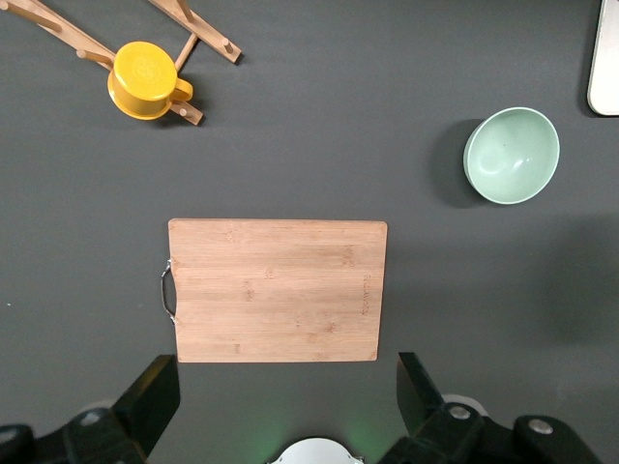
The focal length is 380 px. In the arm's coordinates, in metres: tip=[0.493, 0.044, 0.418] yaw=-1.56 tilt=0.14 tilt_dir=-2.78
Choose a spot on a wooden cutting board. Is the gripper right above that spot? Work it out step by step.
Wooden cutting board: at (272, 290)
Going straight down, the gripper lands at: (292, 217)
Gap right in the image ≈ -0.036 m
Gap up in the image ≈ -0.115 m
Image right, in the arm's axes = (cos(yaw), sin(yaw)) = (cos(-1.56), sin(-1.56)) = (0.011, -1.000)
Image up, in the arm's axes = (-sin(yaw), cos(yaw)) = (1.000, 0.011)
Move = gap right × image right + gap up × image up = -0.036 × (0.011, -1.000) + (-0.115) × (1.000, 0.011) = (-0.115, 0.035) m
New position = tip + move = (0.493, 0.044) + (-0.115, 0.035) = (0.378, 0.079) m
Distance to move = √((-0.115)² + 0.035²) = 0.120 m
Lined up (within 0.02 m)? 0.120 ≥ 0.02, so no
